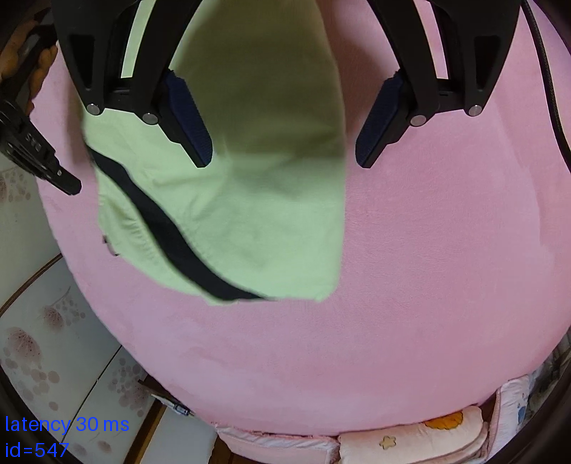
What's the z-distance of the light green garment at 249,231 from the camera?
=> 17.2 cm from the camera.
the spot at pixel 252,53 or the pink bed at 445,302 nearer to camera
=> It's the spot at pixel 252,53.
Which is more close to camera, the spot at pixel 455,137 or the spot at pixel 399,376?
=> It looks like the spot at pixel 455,137 is nearer.
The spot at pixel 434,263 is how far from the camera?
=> That's 17.9 cm.
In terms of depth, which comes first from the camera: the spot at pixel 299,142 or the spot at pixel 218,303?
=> The nearer one is the spot at pixel 299,142.
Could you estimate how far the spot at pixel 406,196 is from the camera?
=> 15.9 cm.
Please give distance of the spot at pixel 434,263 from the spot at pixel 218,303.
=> roughly 24.5 cm
